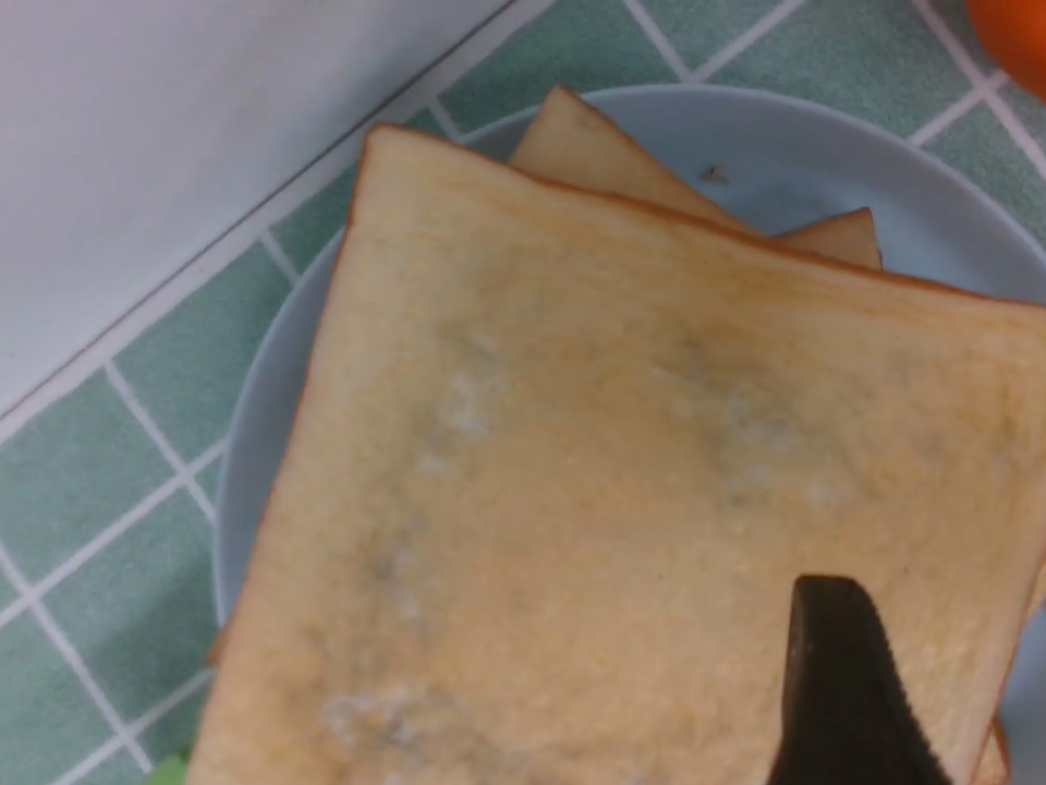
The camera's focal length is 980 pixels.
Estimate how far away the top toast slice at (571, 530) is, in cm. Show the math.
Physical size ≈ 12.6 cm
Edge pixels: (287, 454), (1013, 650)
Size in pixels = √((1013 - 287)² + (650 - 454)²) = 752 px
Distance = focal length · physical size / size in pixels = 980 · 12.6 / 752 = 16.4 cm
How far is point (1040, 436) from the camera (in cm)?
16.4
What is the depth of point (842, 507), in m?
0.166
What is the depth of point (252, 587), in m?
0.169
